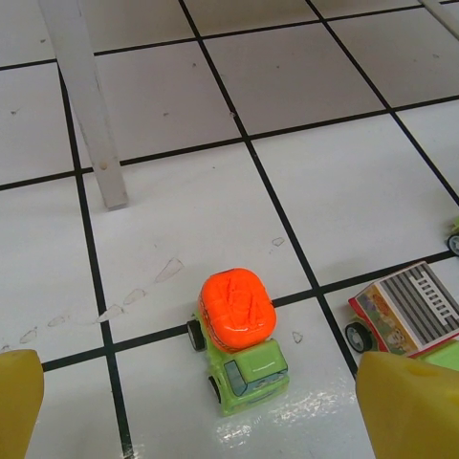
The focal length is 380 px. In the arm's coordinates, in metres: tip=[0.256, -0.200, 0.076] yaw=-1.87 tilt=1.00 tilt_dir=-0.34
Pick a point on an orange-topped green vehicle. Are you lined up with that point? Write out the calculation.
Orange-topped green vehicle: pixel (239, 335)
Spot straight below the gripper: (188, 403)
Error right in the image ≈ 0.016 m
Error up in the image ≈ 0.020 m
Image right, in the arm's axes = (cos(yaw), sin(yaw)) = (cos(-1.87), sin(-1.87)) = (-0.295, -0.956)
Image up, in the arm's axes = (-sin(yaw), cos(yaw)) = (0.956, -0.295)
Move = error right × image right + error up × image up = 0.016 × (-0.295, -0.956) + 0.020 × (0.956, -0.295) = (0.014, -0.021) m
Goal = tip + move = (0.256, -0.200) + (0.014, -0.021) = (0.270, -0.221) m
Length of the move = √(0.014² + (-0.021)²) = 0.025 m
Lined up (within 0.02 m)? 0.025 ≥ 0.02, so no
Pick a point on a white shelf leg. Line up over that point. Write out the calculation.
White shelf leg: pixel (86, 97)
Spot straight below the gripper: (188, 403)
Error right in the image ≈ -0.041 m
Error up in the image ≈ 0.093 m
Image right, in the arm's axes = (cos(yaw), sin(yaw)) = (cos(-1.87), sin(-1.87)) = (-0.295, -0.956)
Image up, in the arm's axes = (-sin(yaw), cos(yaw)) = (0.956, -0.295)
Move = error right × image right + error up × image up = -0.041 × (-0.295, -0.956) + 0.093 × (0.956, -0.295) = (0.101, 0.012) m
Goal = tip + move = (0.256, -0.200) + (0.101, 0.012) = (0.357, -0.188) m
Length of the move = √(0.101² + 0.012²) = 0.102 m
Lined up already (within 0.02 m)? 0.102 ≥ 0.02, so no
